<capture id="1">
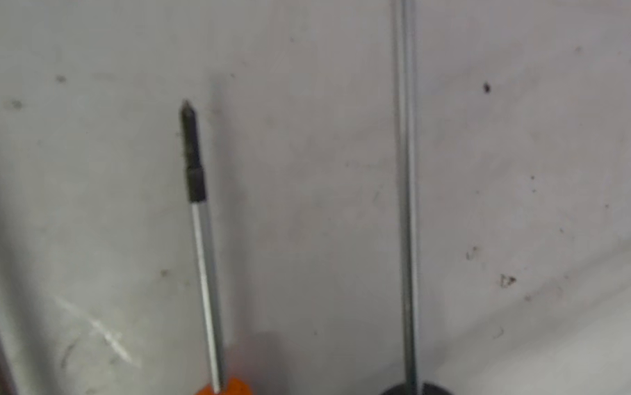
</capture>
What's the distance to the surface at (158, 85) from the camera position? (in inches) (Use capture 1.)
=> 3.3
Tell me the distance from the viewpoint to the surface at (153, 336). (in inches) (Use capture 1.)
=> 3.8
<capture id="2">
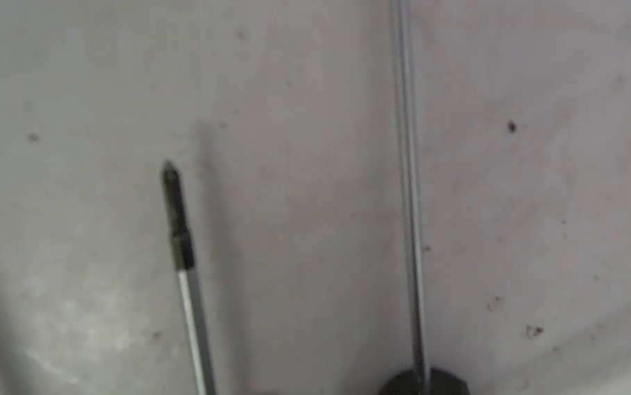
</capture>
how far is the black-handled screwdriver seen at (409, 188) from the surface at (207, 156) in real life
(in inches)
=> 1.3
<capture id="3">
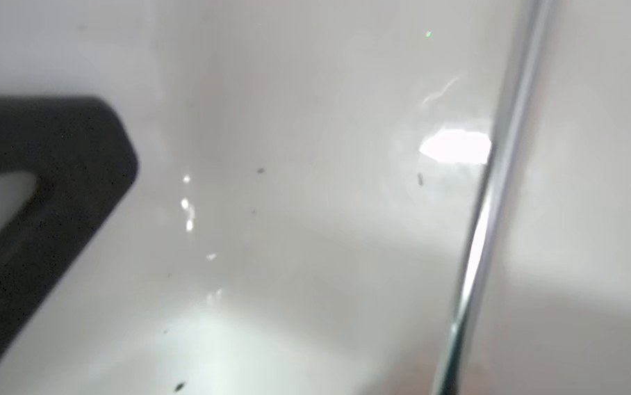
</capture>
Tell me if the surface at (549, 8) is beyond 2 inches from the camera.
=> Yes.
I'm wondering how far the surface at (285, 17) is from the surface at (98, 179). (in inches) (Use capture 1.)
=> 1.6
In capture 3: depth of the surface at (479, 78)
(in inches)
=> 3.0
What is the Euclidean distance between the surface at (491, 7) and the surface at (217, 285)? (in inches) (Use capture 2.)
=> 2.4
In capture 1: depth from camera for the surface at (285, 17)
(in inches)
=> 3.2
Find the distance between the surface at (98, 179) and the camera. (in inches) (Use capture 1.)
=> 3.4
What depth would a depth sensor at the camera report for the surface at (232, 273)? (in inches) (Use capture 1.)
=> 3.7
